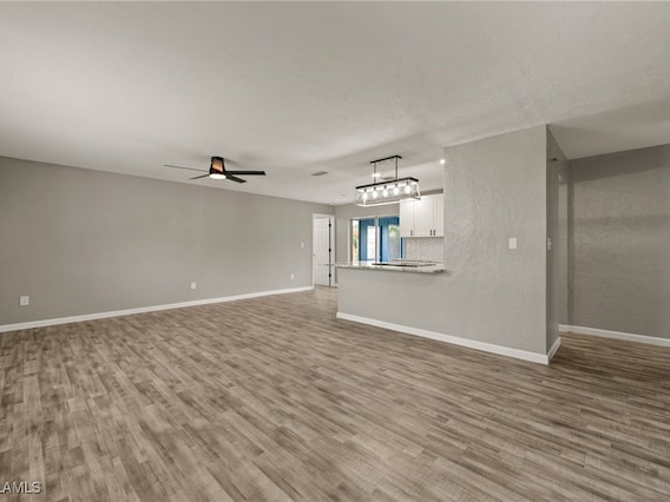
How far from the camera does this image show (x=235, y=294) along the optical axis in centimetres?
728

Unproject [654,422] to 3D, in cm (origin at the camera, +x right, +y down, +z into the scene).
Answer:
(228, 123, 216)

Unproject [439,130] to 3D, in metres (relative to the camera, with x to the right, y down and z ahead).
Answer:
(1.19, -1.38, 3.46)

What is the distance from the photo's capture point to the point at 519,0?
1637 millimetres

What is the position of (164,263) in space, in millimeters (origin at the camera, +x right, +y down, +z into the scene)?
(-3406, 245, 6130)

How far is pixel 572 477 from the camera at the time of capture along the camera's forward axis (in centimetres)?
164

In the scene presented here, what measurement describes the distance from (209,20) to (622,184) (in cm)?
525

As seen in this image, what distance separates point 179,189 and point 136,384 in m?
4.56

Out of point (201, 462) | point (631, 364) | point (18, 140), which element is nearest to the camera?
point (201, 462)

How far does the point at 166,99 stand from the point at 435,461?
3511 mm

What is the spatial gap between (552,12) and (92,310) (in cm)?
690

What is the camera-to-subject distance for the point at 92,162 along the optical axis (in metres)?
4.84

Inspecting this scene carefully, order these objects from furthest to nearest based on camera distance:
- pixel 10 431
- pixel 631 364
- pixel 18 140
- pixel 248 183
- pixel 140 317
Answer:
pixel 248 183 > pixel 140 317 > pixel 18 140 > pixel 631 364 > pixel 10 431

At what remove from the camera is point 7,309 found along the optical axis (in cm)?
458

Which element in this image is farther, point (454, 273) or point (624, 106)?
point (454, 273)

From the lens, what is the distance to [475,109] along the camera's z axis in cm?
291

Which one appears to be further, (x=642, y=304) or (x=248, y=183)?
(x=248, y=183)

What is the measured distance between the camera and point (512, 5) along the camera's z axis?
167 centimetres

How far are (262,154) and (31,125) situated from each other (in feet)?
8.30

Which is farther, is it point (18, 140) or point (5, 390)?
point (18, 140)

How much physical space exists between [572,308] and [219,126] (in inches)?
213

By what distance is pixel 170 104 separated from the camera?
289 centimetres

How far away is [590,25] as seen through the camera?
1.80m
